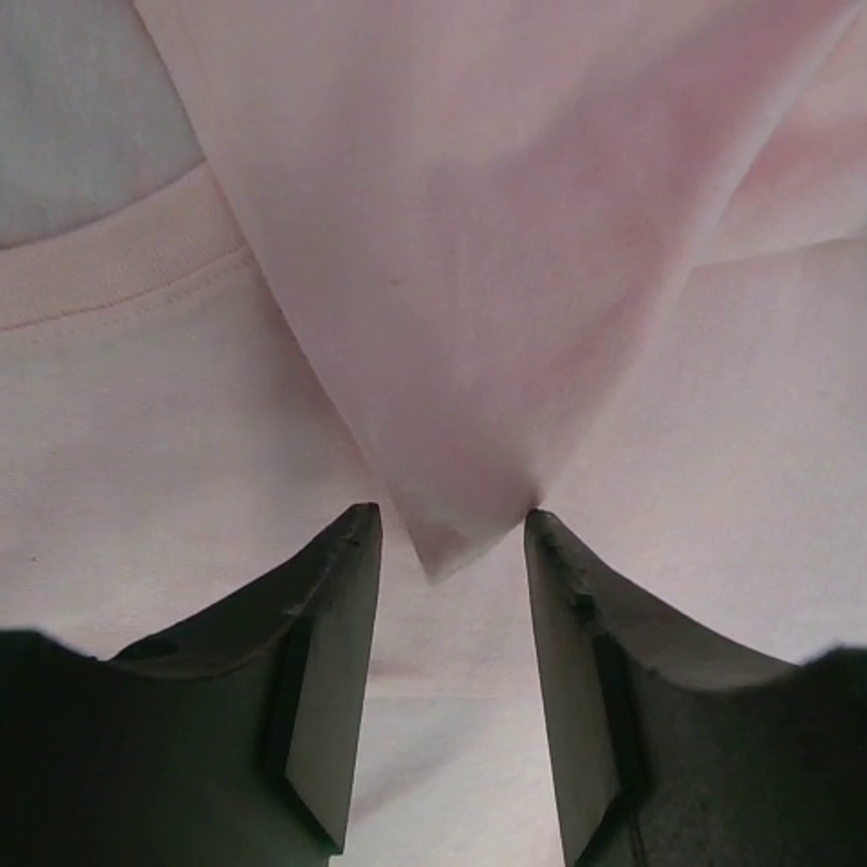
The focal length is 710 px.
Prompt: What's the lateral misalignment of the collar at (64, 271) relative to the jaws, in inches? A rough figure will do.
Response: Left by 3 inches

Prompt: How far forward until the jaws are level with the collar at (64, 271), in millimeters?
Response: 26 millimeters

